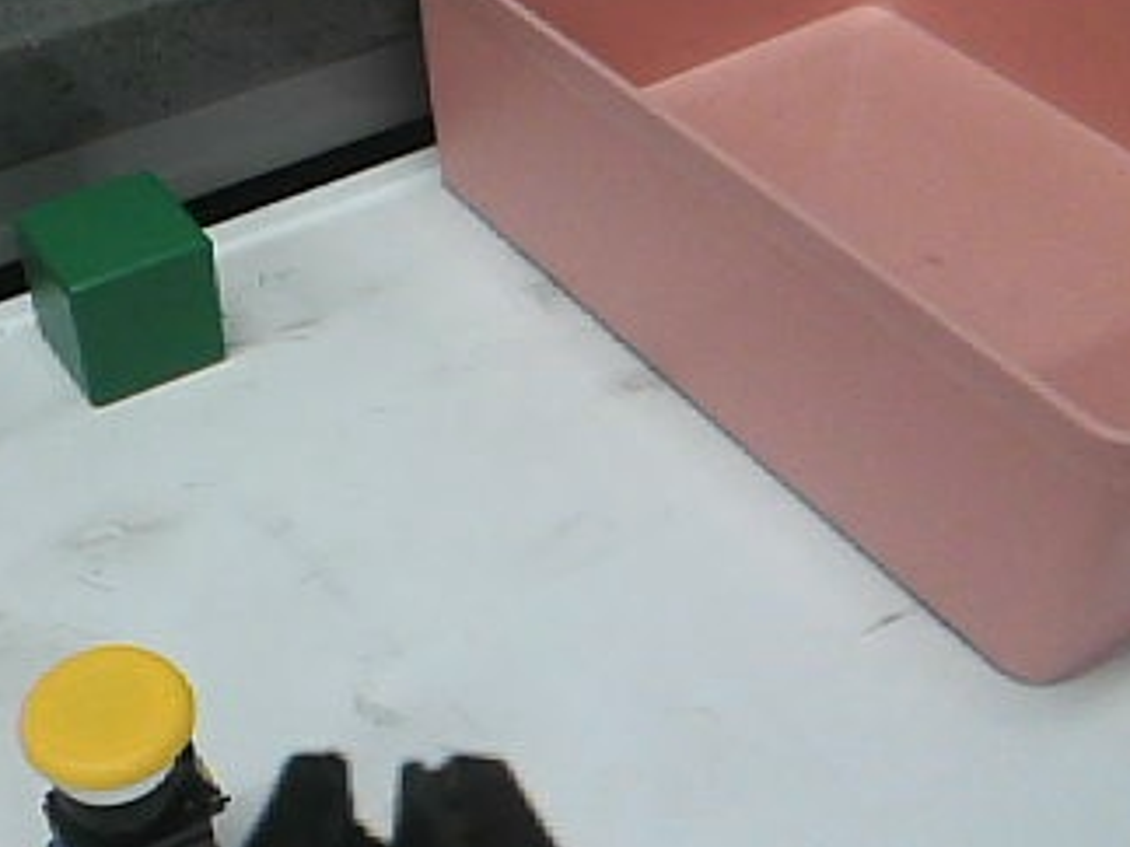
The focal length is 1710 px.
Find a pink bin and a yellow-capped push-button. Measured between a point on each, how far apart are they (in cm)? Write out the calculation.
Pink bin: at (1068, 208), depth ≈ 61.7 cm
Yellow-capped push-button: at (106, 726), depth ≈ 37.0 cm
Difference in the image plane ≈ 33.6 cm
Depth difference = 61.7 - 37.0 = 24.7 cm
Total distance = √(difference in the image plane² + depth difference²) = √(33.6² + 24.7²) = 41.7 cm
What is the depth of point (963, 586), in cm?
46.2
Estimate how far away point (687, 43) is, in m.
0.677
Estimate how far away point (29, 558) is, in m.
0.510
